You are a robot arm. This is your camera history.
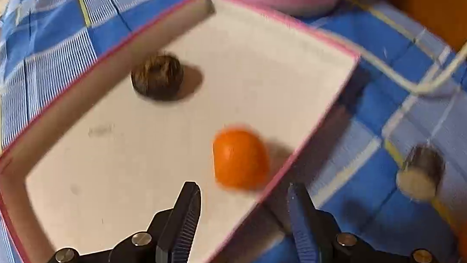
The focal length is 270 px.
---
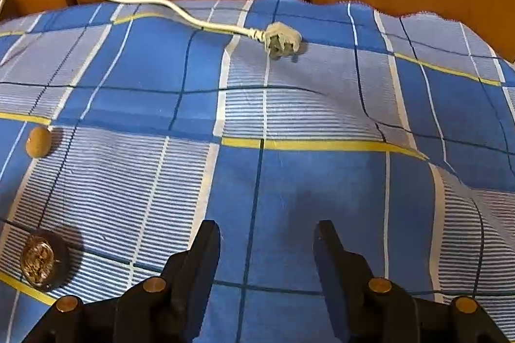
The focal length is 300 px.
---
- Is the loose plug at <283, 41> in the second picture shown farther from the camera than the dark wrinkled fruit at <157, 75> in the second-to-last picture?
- yes
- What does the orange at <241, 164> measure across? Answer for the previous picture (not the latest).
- 3.6 cm
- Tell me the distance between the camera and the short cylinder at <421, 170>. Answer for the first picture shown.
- 15.3 cm
